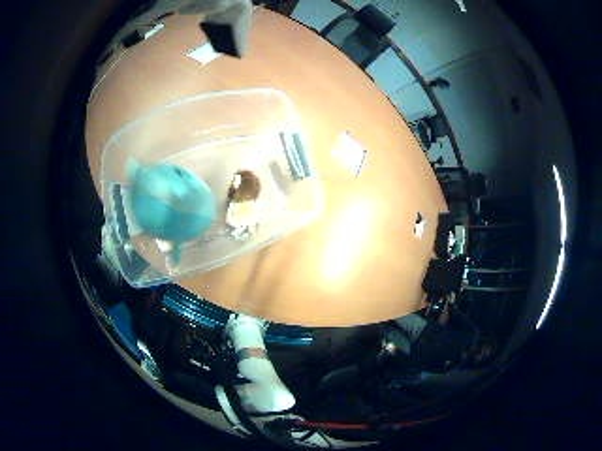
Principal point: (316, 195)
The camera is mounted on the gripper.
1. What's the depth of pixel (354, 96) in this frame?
~657 millimetres
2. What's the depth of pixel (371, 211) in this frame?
~606 millimetres
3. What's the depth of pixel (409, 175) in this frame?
~835 millimetres
